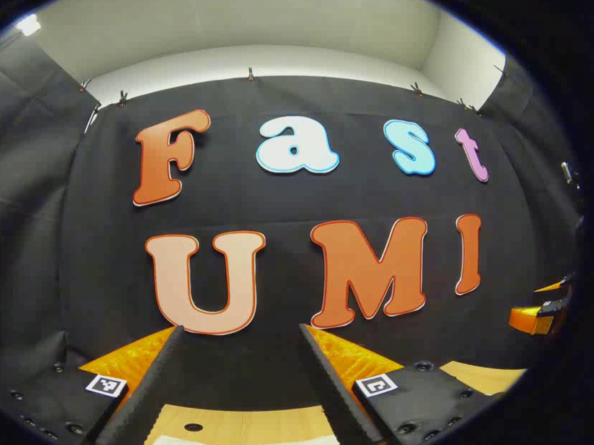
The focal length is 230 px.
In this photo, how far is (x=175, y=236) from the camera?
1.662ft

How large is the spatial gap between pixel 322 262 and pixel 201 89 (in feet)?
2.292

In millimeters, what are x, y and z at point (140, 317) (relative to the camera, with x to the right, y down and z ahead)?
(-413, 303, 465)

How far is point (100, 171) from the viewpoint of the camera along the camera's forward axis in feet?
1.560

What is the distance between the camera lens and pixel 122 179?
49.1cm

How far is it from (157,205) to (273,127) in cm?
40.5

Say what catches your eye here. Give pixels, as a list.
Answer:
- wooden table (242, 420)

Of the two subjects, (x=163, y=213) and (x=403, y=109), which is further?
(x=403, y=109)

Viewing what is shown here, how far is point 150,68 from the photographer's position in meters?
0.633

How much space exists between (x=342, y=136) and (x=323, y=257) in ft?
1.279

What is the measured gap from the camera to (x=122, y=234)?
47.6 centimetres

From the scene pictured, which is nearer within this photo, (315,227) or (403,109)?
(315,227)

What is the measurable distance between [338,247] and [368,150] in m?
0.332

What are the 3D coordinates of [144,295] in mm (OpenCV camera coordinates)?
(-394, 225, 477)

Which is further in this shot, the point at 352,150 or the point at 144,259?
the point at 352,150

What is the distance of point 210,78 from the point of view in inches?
26.25

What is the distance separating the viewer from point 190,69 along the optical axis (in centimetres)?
66.3

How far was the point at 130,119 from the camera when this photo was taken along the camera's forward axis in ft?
1.712
